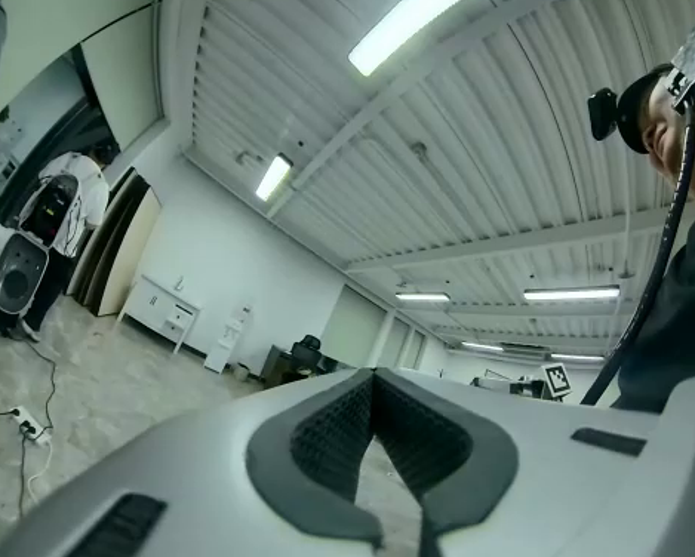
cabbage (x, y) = not in frame
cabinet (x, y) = (166, 313)
